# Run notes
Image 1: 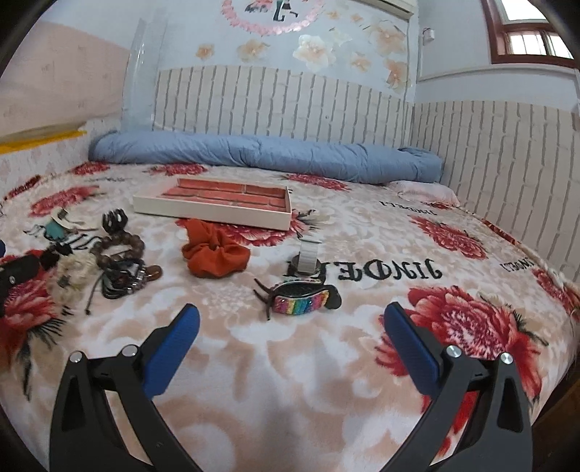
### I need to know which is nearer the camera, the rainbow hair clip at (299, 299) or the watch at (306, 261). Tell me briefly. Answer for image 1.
Closer: the rainbow hair clip

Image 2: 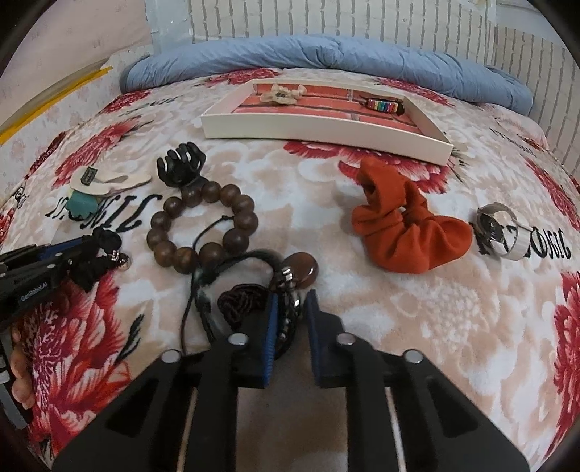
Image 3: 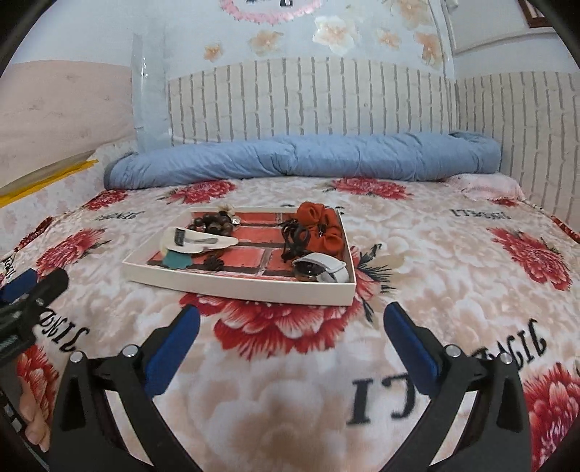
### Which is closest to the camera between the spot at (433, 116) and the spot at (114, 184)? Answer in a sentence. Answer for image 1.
The spot at (114, 184) is nearer the lens.

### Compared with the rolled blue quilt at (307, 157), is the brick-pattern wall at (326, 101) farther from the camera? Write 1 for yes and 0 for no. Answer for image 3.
1

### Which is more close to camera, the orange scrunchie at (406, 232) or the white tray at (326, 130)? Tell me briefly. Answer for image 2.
Should be the orange scrunchie.

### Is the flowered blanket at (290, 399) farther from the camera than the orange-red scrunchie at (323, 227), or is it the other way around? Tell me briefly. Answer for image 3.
Looks like the orange-red scrunchie.

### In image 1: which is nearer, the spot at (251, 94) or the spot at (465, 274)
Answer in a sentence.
The spot at (465, 274) is nearer.

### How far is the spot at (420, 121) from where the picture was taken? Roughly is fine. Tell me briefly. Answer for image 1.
Close to 1.22 m.

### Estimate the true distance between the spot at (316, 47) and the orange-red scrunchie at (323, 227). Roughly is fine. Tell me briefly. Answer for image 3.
Straight line: 1.17 m.

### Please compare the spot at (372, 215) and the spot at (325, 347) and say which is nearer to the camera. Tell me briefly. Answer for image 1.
Closer: the spot at (325, 347)

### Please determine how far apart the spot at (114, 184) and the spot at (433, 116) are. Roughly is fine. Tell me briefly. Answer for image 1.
roughly 1.71 m

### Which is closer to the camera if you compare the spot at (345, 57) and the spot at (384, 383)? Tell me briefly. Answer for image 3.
the spot at (384, 383)

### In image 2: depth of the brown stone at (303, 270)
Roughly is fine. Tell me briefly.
0.14 m or so.

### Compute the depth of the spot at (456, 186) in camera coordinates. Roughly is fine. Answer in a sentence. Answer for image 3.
Its depth is about 0.70 m.

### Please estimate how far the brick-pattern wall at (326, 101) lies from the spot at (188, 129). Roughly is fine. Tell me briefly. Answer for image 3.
0.83 m

